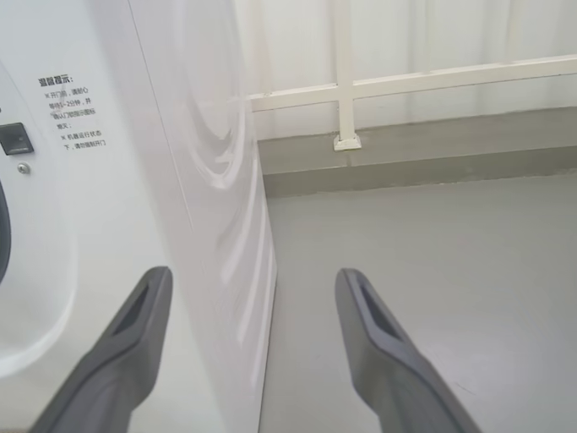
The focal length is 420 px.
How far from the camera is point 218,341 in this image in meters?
0.40

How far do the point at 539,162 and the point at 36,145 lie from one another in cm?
111.3

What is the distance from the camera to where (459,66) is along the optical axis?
1.16 metres

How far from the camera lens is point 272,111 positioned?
1.26m

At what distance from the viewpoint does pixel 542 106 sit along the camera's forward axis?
1263mm

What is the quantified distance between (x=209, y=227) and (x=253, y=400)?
272mm

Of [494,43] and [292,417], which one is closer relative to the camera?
[292,417]

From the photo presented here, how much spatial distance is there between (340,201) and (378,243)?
0.21 metres

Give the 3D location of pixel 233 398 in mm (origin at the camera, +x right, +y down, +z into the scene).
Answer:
(-60, 199, 438)

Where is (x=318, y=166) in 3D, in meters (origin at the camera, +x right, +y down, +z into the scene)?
(0.075, -0.133, 1.139)

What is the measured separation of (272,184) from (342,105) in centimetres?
28.5

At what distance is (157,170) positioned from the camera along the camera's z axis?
28.9 cm

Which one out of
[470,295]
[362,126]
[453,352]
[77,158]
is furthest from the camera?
[362,126]

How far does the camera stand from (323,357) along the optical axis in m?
0.67

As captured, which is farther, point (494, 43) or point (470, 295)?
point (494, 43)

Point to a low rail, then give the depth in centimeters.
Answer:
(504, 69), 112.8 centimeters

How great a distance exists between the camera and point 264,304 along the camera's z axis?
0.68 metres

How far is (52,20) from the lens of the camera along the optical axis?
22.5cm
